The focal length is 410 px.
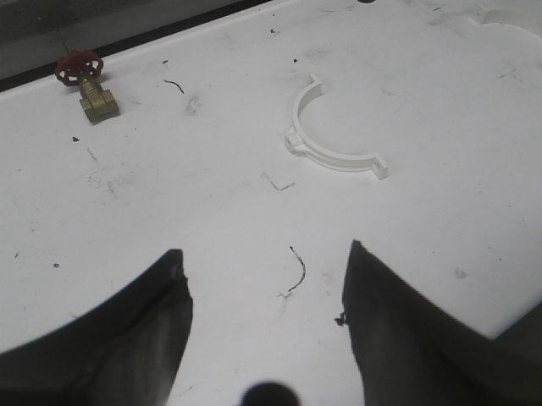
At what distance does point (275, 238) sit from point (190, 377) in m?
0.133

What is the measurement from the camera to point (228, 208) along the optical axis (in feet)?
1.306

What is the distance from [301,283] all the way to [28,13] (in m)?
0.392

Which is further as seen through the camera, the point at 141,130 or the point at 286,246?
the point at 141,130

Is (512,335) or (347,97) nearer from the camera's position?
(512,335)

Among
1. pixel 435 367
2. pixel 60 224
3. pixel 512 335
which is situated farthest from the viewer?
pixel 60 224

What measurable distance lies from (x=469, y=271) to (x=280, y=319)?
171 mm

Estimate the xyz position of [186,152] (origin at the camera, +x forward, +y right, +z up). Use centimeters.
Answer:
(43.5, -8.9, 3.3)

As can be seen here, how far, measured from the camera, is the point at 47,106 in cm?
46.7

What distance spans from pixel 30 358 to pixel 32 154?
424 mm

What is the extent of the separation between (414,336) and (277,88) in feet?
1.436

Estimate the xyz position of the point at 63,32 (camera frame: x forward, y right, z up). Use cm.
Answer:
(47.6, -23.7, 17.3)

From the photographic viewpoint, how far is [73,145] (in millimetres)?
438

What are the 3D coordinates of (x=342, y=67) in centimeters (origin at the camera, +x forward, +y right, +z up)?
(51.5, 8.8, 14.5)

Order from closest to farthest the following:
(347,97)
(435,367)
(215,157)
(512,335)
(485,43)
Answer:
(435,367) < (512,335) < (215,157) < (347,97) < (485,43)

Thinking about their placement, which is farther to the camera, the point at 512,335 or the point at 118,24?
the point at 118,24

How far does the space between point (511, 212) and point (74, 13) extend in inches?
19.77

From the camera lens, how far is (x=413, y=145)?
44.6 cm

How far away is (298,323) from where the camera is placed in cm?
33.8

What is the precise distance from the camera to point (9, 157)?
427 mm

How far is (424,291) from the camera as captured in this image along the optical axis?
0.355 m

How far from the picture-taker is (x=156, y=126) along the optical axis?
45.5cm

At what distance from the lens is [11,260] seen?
36.5 cm
